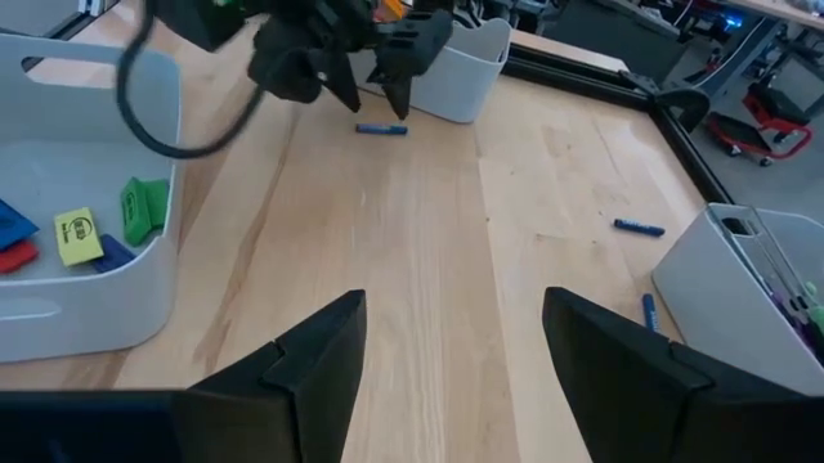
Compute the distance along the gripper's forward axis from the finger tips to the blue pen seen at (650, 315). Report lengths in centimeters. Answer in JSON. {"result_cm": 20.7}
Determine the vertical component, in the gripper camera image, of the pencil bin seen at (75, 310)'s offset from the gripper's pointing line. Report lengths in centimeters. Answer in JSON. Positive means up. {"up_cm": -4.5}
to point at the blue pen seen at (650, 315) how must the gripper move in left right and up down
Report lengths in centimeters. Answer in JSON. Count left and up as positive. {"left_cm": -18.9, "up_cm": -13.3}
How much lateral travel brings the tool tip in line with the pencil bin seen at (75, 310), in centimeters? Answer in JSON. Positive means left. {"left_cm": 16.8}
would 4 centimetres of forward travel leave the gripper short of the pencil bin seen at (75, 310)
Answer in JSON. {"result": true}
